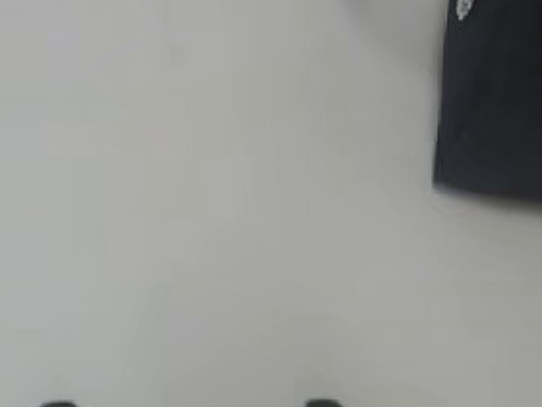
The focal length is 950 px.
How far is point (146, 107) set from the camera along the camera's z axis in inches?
17.66

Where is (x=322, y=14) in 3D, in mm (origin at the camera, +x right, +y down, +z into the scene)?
(25, -95, 489)

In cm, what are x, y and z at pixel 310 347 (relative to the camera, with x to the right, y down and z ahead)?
(1.5, 5.7, 37.8)

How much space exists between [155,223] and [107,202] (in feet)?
0.081

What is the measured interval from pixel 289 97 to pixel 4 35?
0.148 metres

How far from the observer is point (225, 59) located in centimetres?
46.9

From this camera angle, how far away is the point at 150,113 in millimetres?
447

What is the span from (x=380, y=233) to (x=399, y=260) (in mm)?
15

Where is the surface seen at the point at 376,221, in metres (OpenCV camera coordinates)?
(0.045, 0.008, 0.415)

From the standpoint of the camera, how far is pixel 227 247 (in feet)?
1.325

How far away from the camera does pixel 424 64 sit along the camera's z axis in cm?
47.0

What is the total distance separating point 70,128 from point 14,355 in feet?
0.390

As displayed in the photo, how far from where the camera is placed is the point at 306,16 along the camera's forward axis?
0.488 metres

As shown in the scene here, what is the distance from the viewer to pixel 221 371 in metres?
0.370

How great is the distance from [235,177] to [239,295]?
2.41 inches

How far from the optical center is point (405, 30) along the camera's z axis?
1.586 feet

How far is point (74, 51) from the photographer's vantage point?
468mm

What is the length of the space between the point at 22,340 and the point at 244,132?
141 mm
